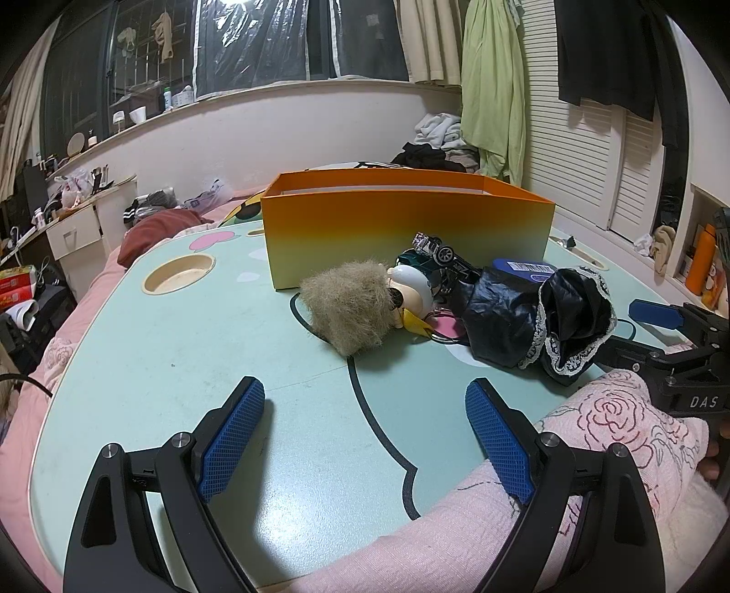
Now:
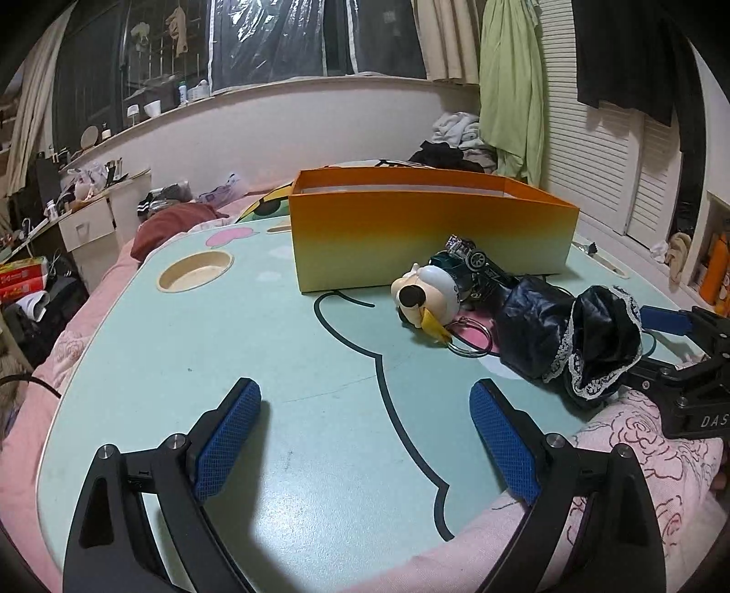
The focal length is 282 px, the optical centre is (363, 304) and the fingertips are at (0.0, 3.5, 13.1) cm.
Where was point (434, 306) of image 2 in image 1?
[412, 305]
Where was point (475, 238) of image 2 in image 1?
[444, 235]
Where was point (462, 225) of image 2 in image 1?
[435, 223]
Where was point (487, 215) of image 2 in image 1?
[461, 212]
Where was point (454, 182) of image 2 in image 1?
[431, 182]
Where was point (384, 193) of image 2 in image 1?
[360, 193]
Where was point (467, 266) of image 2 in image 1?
[435, 261]
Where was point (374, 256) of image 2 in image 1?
[346, 254]
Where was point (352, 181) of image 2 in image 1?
[330, 182]
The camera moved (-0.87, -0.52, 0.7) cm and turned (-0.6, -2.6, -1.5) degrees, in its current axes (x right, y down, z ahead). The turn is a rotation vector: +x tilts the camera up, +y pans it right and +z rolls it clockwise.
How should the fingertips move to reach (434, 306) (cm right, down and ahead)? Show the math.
In image 1: (412, 305)
Lens distortion: too large to triangulate
Depth ≈ 13.6 cm
Right of the camera = (x - centre x) × depth / focal length = (434 - 363) × 13.6 / 282 = 3.4 cm
Down from the camera = (y - centre y) × depth / focal length = (306 - 304) × 13.6 / 282 = 0.1 cm
From the fingertips = (right, down, depth) - fingertips = (3.4, 0.1, 13.6) - (0.0, 3.5, 13.1) = (3.4, -3.4, 0.5) cm
Would the fingertips close on that exact spot? no
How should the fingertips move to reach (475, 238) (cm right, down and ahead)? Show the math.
In image 1: (444, 235)
Lens distortion: too large to triangulate
Depth ≈ 17.9 cm
Right of the camera ≈ 7.7 cm
Down from the camera ≈ -4.5 cm
From the fingertips = (right, down, depth) - fingertips = (7.7, -4.5, 17.9) - (0.0, 3.5, 13.1) = (7.7, -8.0, 4.8) cm
Would the fingertips close on that exact spot? no
